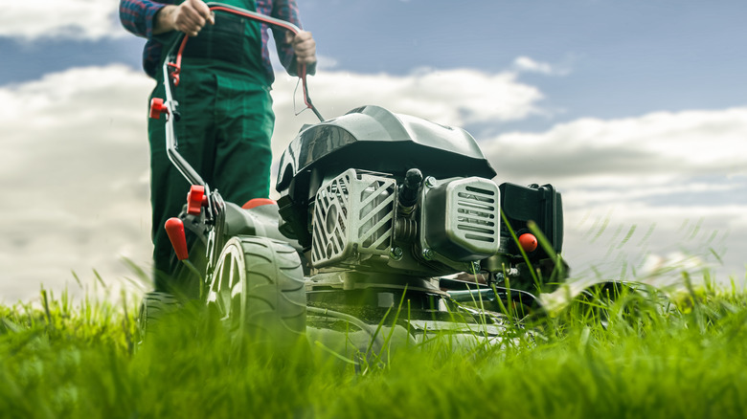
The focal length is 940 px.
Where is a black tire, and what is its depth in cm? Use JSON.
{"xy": [260, 290], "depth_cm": 111.8}
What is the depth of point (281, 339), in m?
1.107
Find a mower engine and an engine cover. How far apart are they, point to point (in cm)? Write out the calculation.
Mower engine: pixel (405, 209), depth ≈ 128.2 cm
Engine cover: pixel (352, 217), depth ≈ 123.9 cm
Difference across the image ≈ 7.2 cm
Depth difference = 128.2 - 123.9 = 4.3 cm
Total distance = √(difference across the image² + depth difference²) = √(7.2² + 4.3²) = 8.4 cm
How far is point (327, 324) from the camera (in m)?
1.293
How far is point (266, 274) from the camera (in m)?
1.127
